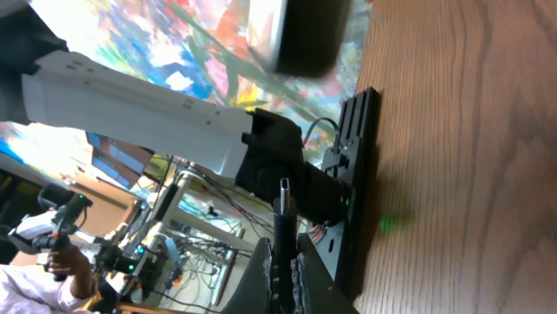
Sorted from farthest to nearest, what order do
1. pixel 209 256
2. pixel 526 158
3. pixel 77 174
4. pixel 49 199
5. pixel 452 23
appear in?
pixel 77 174, pixel 209 256, pixel 49 199, pixel 452 23, pixel 526 158

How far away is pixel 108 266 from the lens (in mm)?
1264

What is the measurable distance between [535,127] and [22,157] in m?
4.541

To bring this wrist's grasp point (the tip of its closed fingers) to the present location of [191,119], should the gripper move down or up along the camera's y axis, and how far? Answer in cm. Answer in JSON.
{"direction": "up", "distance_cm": 6.9}

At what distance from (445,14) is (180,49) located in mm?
940

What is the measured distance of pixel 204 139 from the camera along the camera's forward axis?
267 millimetres

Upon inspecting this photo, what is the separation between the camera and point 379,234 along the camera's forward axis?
31.5 centimetres

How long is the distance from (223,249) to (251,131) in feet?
6.911

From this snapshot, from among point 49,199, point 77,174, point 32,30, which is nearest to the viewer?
point 32,30

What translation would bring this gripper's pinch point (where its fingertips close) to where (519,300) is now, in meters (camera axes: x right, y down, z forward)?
(0.165, 0.063, 0.096)

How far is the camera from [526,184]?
0.221m

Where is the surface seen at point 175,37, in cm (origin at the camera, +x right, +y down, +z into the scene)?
(-37.6, -44.1, 105.0)

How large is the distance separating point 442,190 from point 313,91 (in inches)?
32.16

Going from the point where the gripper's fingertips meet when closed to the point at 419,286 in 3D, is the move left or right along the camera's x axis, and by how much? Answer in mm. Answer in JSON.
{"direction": "right", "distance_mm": 127}

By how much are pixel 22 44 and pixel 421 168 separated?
1.319ft

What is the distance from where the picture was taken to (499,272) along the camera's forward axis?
0.207 metres

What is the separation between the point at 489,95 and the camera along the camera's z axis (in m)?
0.288

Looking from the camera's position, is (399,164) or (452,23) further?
(452,23)

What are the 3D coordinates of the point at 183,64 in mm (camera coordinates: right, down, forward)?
(-383, -377, 1165)

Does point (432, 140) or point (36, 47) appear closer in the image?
point (36, 47)

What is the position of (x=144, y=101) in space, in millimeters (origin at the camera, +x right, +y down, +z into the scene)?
(-119, -49, 255)

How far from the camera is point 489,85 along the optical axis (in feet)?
0.966

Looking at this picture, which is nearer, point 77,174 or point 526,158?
point 526,158

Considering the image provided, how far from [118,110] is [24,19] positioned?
12.5cm

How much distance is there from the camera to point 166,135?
0.264 meters

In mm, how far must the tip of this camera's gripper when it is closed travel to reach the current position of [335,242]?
245

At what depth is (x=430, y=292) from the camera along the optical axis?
23.9 cm
